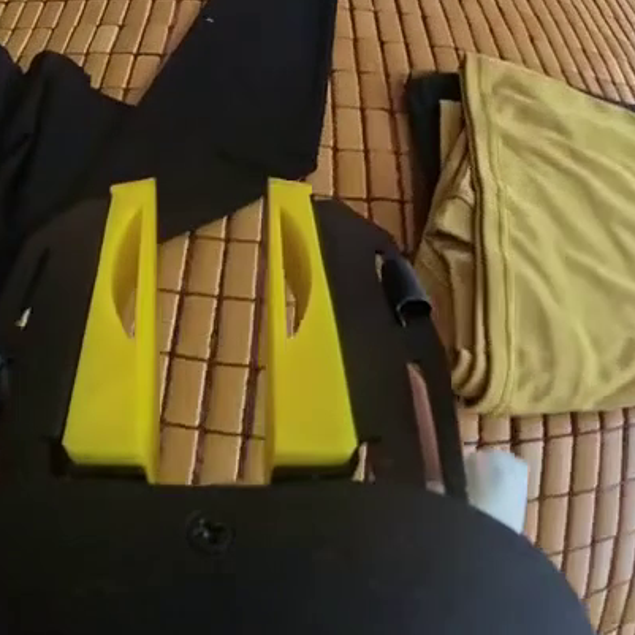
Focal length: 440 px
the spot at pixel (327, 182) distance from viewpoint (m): 0.264
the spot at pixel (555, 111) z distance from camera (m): 0.260
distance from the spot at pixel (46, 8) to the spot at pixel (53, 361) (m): 0.371
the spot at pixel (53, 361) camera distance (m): 0.067
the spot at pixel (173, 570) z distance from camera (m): 0.049
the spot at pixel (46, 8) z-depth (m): 0.259
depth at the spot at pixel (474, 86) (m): 0.261
